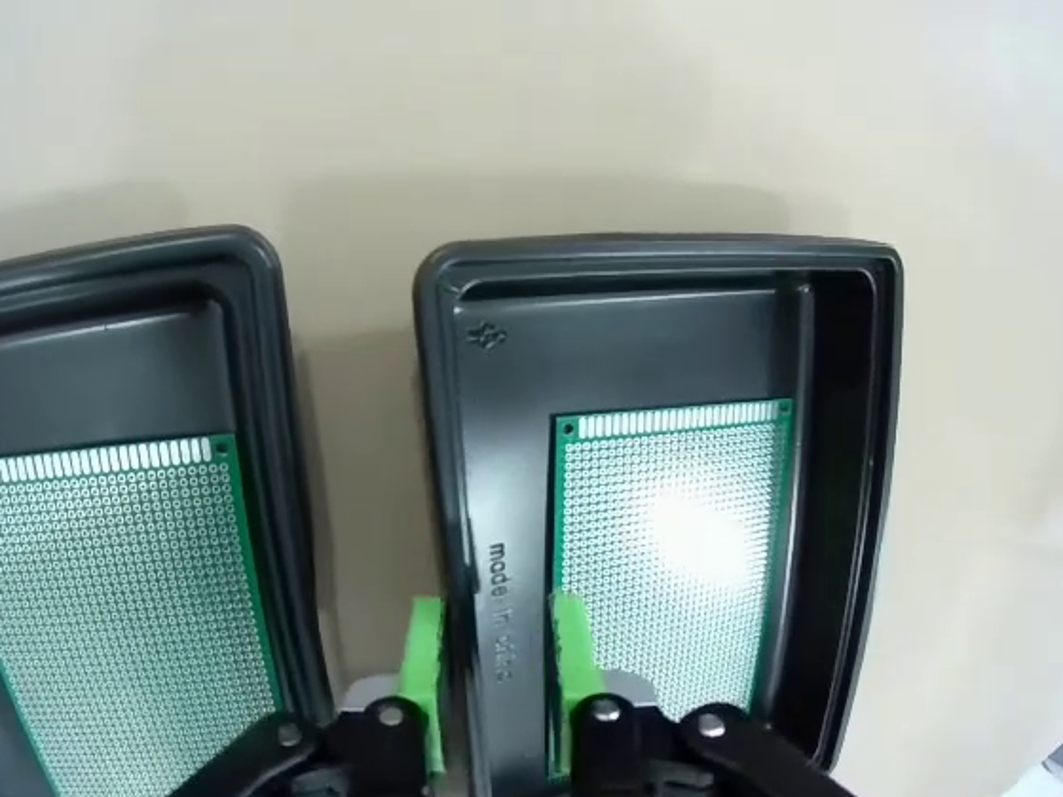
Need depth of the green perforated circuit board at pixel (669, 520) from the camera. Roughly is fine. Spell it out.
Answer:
seventeen centimetres
